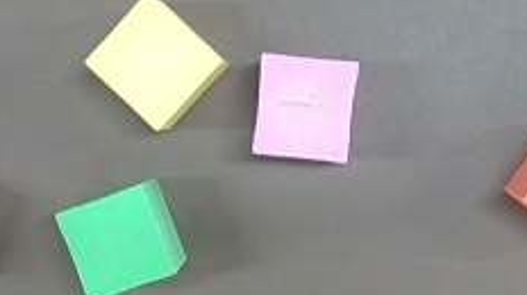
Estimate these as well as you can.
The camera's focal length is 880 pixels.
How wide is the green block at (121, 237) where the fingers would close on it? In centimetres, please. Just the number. 6.7
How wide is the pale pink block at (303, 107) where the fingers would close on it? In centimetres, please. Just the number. 5.6
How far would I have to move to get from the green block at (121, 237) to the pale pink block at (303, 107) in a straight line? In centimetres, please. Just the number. 14.0
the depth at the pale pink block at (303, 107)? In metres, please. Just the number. 0.542
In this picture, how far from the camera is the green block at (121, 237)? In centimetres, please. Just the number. 55.4
